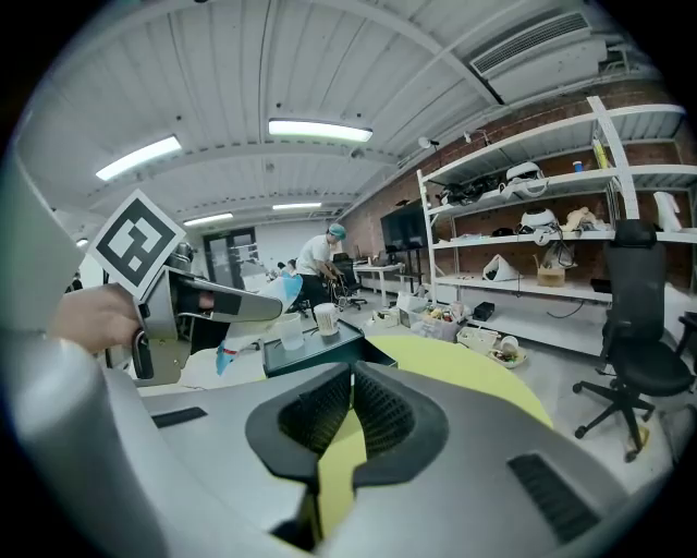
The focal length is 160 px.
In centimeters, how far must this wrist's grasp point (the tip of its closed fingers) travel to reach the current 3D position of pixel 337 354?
30.0

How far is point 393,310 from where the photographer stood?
8.393 ft

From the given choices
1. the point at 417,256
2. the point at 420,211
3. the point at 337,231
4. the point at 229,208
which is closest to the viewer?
the point at 337,231

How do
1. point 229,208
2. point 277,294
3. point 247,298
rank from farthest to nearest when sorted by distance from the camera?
point 229,208 → point 277,294 → point 247,298

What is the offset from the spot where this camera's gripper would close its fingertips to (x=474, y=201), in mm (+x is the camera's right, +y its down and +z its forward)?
(1238, -863, 1231)

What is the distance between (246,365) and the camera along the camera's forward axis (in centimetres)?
175.5

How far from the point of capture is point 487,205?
157.1 cm

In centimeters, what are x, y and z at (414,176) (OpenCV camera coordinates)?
(120.7, -203.3, 275.0)

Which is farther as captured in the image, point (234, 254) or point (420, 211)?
point (234, 254)

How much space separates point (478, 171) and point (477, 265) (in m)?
1.274

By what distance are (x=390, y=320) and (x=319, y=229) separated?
4585 millimetres

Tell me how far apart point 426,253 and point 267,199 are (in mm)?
4045

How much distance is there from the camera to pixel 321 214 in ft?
18.419

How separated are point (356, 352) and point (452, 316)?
156.7 centimetres

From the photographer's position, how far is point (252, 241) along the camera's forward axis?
5.028 m

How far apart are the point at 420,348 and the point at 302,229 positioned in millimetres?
5789

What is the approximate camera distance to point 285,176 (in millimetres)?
3090

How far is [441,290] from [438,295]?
12.7cm

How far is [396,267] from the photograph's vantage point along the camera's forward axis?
329.3cm

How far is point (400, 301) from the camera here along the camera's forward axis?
2200 mm

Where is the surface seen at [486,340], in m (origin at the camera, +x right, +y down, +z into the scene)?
(1.316, 0.576, 1.302)

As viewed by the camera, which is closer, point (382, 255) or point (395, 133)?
point (395, 133)

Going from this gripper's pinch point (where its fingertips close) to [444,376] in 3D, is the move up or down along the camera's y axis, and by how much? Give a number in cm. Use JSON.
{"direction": "down", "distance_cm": 15.5}

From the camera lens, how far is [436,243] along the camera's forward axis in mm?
2036

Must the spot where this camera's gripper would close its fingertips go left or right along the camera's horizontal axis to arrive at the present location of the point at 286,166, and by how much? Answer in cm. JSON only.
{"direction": "left", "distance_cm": 126.5}

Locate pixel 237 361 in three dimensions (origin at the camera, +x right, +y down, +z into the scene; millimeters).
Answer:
(-1530, 1073, 1843)

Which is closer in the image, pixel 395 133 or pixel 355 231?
pixel 395 133
